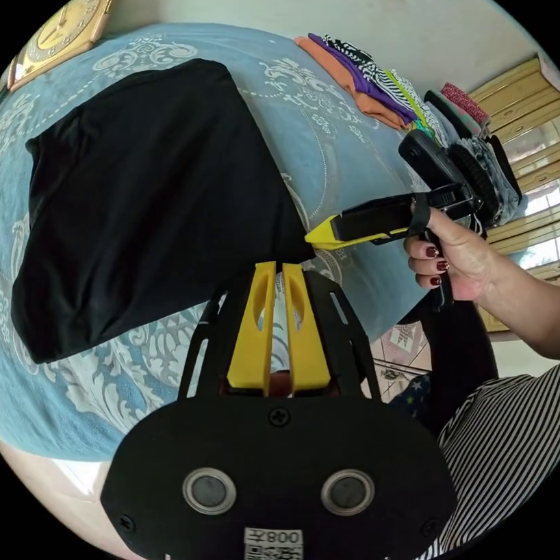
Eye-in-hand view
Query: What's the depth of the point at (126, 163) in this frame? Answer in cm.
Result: Roughly 16.2cm.
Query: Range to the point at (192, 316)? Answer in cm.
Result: Roughly 19.6cm.
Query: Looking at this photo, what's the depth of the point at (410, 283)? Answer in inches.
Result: Roughly 15.1in.
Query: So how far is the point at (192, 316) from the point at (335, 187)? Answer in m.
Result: Roughly 0.326m.
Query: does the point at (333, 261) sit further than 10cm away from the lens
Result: Yes.
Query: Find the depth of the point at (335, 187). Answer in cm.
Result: Roughly 33.1cm.
